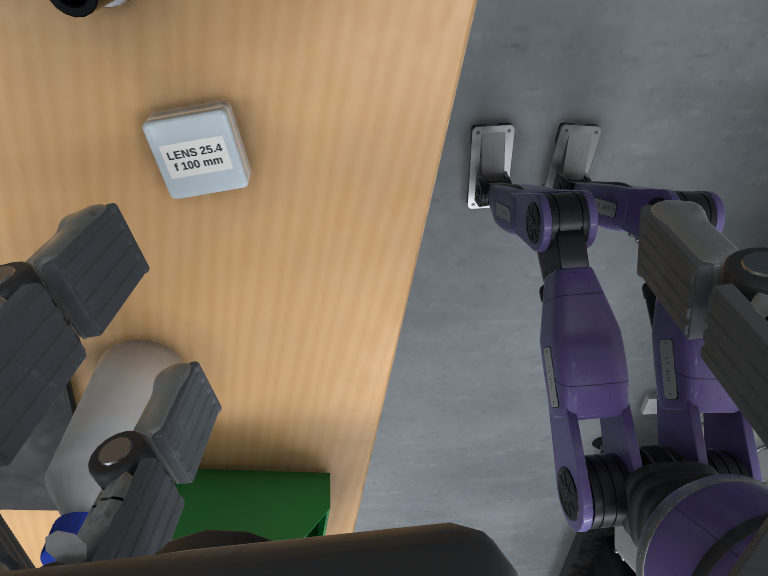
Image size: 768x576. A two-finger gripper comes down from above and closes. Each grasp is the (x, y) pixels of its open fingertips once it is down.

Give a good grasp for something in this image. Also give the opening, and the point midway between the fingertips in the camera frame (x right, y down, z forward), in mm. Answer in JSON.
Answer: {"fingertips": [[145, 156], [258, 136]], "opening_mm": 75, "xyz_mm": [-118, -92, 363]}

